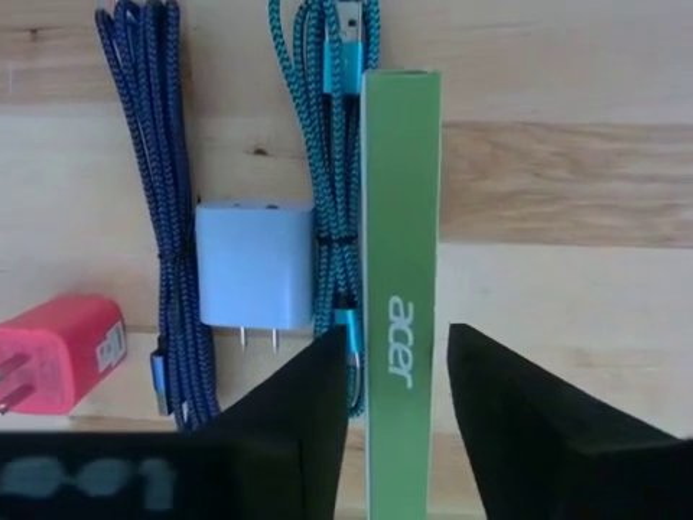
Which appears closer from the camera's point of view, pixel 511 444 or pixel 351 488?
pixel 511 444

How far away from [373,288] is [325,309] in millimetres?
78

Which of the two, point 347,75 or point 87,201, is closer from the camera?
point 347,75

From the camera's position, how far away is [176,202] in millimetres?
175

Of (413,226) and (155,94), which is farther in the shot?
(155,94)

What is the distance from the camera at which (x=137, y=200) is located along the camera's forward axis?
19.1 centimetres

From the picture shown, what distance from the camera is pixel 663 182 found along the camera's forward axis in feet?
0.564

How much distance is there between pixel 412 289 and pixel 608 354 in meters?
0.134

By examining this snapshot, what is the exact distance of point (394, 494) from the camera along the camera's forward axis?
11.8 cm

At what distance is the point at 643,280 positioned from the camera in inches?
7.17

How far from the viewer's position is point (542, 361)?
0.195 meters

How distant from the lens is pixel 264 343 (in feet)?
0.666

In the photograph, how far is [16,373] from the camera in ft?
0.561

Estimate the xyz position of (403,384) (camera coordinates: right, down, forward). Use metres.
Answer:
(0.013, 0.029, 0.109)

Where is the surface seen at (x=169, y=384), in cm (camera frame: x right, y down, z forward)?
(-7.0, 5.0, 18.6)

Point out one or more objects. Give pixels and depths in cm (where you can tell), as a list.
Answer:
- teal braided cable [328, 145]
- pale blue-grey charger block [254, 263]: 16.6 cm
- pink-red plug block [48, 351]: 16.9 cm
- slim box [400, 217]: 9.9 cm
- dark blue braided cable [162, 172]

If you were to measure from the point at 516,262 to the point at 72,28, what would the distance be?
190 millimetres

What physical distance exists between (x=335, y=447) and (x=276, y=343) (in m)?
0.120
